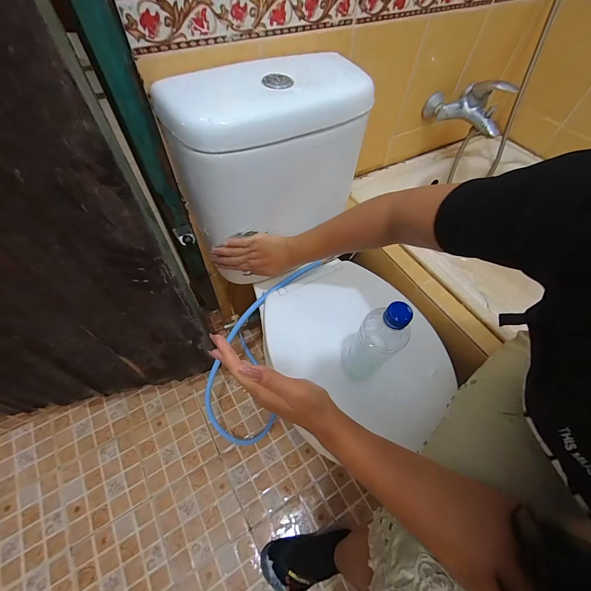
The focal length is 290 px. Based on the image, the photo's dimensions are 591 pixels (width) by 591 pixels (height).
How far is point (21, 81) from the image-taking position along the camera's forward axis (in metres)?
0.244

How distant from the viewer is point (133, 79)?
1.427 feet

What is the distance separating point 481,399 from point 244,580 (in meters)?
0.754

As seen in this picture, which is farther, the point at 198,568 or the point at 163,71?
the point at 198,568

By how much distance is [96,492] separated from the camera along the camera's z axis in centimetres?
79.4

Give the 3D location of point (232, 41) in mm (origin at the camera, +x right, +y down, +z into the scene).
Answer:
(-101, -408, 462)

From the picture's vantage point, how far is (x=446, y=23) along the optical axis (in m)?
0.650

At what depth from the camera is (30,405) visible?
0.718 metres

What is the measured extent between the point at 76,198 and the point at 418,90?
843 millimetres

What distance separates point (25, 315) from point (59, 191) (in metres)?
0.274

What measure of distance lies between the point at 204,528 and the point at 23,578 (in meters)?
0.429

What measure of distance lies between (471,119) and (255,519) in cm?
123.7

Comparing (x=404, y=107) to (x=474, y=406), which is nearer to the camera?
(x=474, y=406)

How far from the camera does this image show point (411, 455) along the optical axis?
29.6cm

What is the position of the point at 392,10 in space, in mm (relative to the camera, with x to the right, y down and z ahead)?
(188, -554, 558)

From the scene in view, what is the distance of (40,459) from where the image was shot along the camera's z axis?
83.2cm

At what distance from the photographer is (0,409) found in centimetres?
70.4

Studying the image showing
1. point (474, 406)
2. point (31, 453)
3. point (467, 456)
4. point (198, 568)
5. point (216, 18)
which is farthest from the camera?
point (31, 453)

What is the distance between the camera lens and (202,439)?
0.874 metres

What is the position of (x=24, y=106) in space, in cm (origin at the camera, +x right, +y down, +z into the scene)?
(-24.2, -16.9, 25.7)

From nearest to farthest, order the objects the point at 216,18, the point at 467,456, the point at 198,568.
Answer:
the point at 467,456
the point at 216,18
the point at 198,568

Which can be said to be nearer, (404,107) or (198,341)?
(198,341)

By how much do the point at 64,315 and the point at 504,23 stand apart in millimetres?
1221
